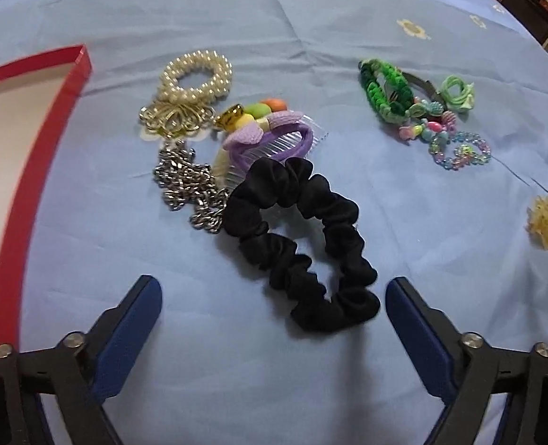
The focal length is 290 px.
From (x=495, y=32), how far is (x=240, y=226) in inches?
27.47

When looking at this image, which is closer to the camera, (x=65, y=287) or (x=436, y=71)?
(x=65, y=287)

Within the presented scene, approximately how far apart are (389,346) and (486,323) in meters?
0.074

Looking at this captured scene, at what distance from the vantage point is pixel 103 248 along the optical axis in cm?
13.8

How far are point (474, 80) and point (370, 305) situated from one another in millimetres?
328

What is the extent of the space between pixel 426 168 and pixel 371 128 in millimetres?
51

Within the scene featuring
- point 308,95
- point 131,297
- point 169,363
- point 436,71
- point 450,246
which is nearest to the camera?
point 131,297

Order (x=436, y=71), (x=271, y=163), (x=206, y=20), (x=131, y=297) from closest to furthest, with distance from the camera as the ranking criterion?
(x=131, y=297) < (x=271, y=163) < (x=206, y=20) < (x=436, y=71)

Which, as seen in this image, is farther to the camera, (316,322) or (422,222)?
(422,222)

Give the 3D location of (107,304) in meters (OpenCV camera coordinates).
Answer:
(-0.083, 0.043, 0.125)

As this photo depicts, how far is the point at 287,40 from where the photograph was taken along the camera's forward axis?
236mm

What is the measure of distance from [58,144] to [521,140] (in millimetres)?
442

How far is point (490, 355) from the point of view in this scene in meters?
0.061

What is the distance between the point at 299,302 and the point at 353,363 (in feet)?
0.140

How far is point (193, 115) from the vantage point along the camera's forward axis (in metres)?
0.181

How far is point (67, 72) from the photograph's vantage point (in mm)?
189

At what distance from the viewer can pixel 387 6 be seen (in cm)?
31.5

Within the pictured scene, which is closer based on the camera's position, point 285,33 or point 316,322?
point 316,322

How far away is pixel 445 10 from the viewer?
37.1 centimetres

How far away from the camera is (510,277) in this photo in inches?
6.09

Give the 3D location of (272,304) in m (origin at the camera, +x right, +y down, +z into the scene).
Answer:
(-0.001, 0.040, 0.137)

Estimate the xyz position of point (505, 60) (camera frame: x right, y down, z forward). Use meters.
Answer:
(0.415, -0.277, 0.334)

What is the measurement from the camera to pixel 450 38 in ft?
1.016
